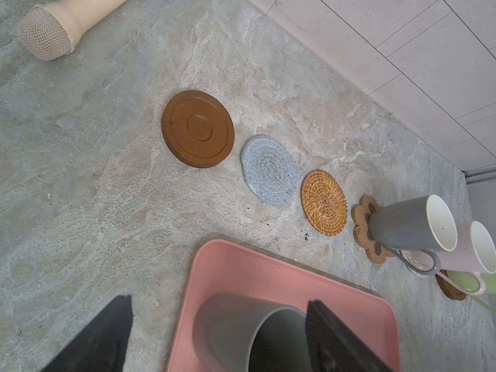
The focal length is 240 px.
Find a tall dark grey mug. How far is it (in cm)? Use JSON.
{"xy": [412, 225], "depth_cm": 38.6}
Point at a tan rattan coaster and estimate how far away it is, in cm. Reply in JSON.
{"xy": [324, 204], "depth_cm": 42.3}
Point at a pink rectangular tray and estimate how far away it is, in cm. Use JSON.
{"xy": [229, 269], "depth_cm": 31.2}
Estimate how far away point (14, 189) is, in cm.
23.9
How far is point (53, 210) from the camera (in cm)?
24.9
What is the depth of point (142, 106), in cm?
32.6
